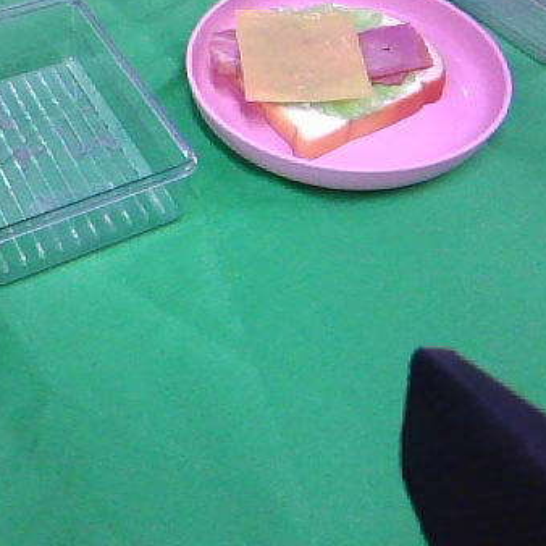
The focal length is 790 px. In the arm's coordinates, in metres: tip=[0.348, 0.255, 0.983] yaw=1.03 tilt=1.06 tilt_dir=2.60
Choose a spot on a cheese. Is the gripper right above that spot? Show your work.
Cheese: at (301, 57)
Where the gripper would land: below the image
Error right in the image ≈ 0.097 m
Error up in the image ≈ 0.358 m
Image right, in the arm's axes = (cos(yaw), sin(yaw)) = (cos(1.03), sin(1.03)) = (0.515, 0.857)
Image up, in the arm's axes = (-sin(yaw), cos(yaw)) = (-0.857, 0.515)
Move = error right × image right + error up × image up = 0.097 × (0.515, 0.857) + 0.358 × (-0.857, 0.515) = (-0.257, 0.267) m
Target = tip + move = (0.348, 0.255) + (-0.257, 0.267) = (0.091, 0.522) m
Distance to move = √((-0.257)² + 0.267²) = 0.371 m
Lined up (within 0.02 m)? 0.371 ≥ 0.02, so no
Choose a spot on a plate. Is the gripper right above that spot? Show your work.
Plate: at (430, 142)
Where the gripper would land: below the image
Error right in the image ≈ 0.178 m
Error up in the image ≈ 0.305 m
Image right, in the arm's axes = (cos(yaw), sin(yaw)) = (cos(1.03), sin(1.03)) = (0.515, 0.857)
Image up, in the arm's axes = (-sin(yaw), cos(yaw)) = (-0.857, 0.515)
Move = error right × image right + error up × image up = 0.178 × (0.515, 0.857) + 0.305 × (-0.857, 0.515) = (-0.170, 0.310) m
Target = tip + move = (0.348, 0.255) + (-0.170, 0.310) = (0.178, 0.565) m
Distance to move = √((-0.170)² + 0.310²) = 0.354 m
Lined up (within 0.02 m)? 0.354 ≥ 0.02, so no
